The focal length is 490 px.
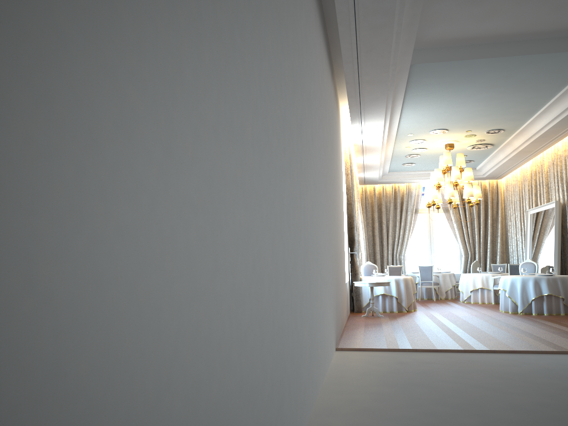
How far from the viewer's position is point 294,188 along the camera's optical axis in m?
3.47

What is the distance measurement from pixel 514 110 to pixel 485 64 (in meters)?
2.91

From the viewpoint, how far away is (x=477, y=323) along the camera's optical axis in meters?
9.42

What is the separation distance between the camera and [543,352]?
6.39m

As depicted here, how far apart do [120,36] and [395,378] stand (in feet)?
15.9

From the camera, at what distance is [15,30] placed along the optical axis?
0.72m

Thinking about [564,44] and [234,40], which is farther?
[564,44]

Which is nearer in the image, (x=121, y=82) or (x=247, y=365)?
(x=121, y=82)

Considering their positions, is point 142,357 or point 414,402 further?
point 414,402

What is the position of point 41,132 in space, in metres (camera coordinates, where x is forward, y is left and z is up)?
(0.78, 0.38, 0.13)

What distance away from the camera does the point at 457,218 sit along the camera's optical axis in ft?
57.0

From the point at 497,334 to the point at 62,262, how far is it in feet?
27.0

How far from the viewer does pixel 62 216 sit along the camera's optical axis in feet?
2.69

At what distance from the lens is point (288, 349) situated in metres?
3.00

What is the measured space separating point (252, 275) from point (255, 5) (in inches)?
51.2

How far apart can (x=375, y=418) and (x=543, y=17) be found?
20.0ft

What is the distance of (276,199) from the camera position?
2.75 metres

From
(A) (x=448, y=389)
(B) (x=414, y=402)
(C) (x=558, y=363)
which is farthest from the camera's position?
(C) (x=558, y=363)

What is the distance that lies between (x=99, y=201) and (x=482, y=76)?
8701mm

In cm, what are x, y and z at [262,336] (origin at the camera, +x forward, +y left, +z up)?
(229, 10, -58)

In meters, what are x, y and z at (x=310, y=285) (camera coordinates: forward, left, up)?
(4.22, -0.23, -0.63)

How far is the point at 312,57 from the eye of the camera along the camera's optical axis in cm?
498

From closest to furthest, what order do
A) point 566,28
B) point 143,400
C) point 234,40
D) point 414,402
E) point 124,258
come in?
point 124,258 < point 143,400 < point 234,40 < point 414,402 < point 566,28
